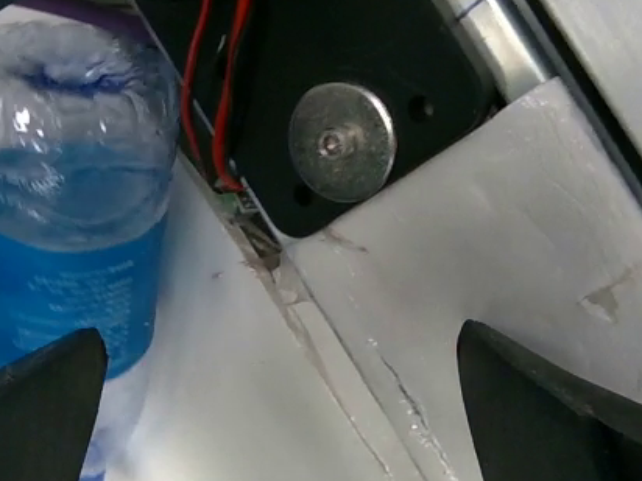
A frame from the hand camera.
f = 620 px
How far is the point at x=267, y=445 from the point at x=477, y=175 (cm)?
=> 13.0 cm.
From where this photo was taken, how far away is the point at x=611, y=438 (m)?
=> 0.080 m.
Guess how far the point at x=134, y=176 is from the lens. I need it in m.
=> 0.172 m.
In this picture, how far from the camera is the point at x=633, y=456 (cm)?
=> 7.3 cm.
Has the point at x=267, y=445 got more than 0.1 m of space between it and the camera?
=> Yes.
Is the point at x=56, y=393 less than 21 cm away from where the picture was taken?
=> Yes.
